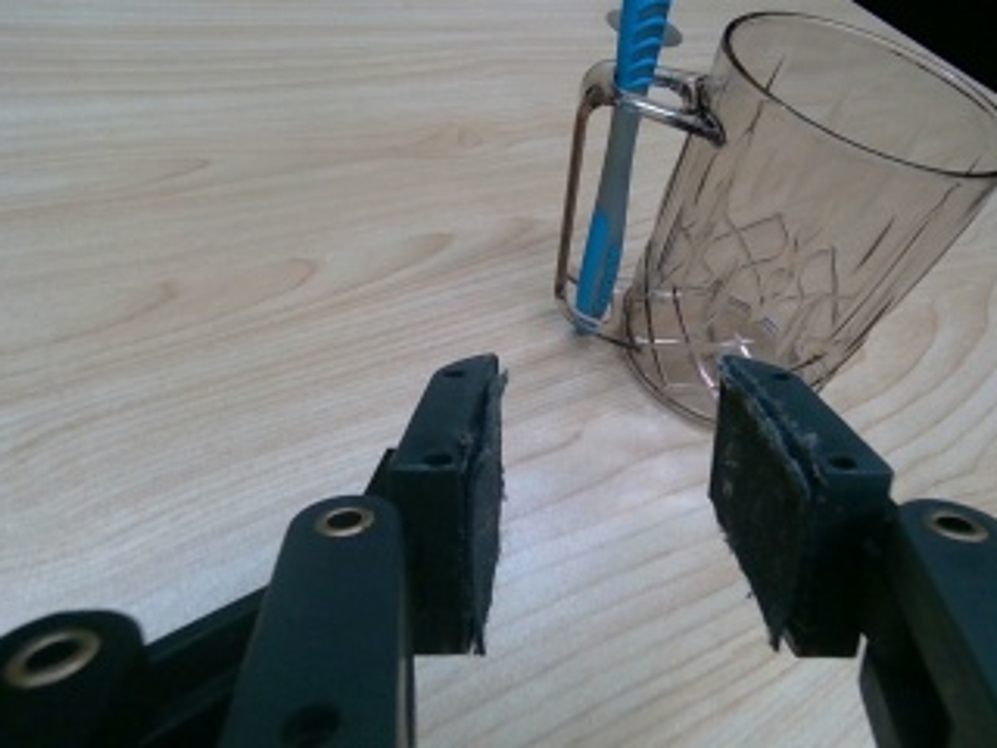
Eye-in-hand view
Question: Would pushing the cup to the left, as seen from the camera, move it toward the handle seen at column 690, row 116?
Answer: yes

Question: Would shifting the handle a little to the right in the picture bring it closer to the cup there?
Answer: yes

